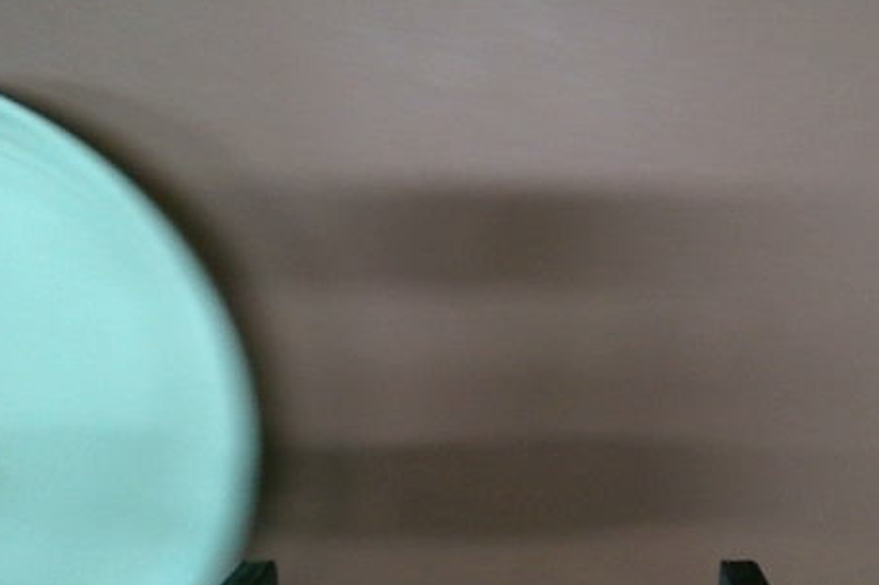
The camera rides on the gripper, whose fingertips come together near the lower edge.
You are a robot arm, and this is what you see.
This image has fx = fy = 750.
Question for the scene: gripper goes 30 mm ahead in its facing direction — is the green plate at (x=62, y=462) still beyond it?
yes
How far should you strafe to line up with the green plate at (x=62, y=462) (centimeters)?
13.8 cm to the left
